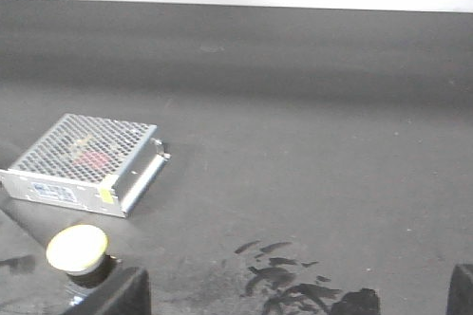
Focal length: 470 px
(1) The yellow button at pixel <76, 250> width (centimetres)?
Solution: approx. 4.0 cm
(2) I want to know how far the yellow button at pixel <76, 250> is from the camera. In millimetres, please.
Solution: approx. 330 mm
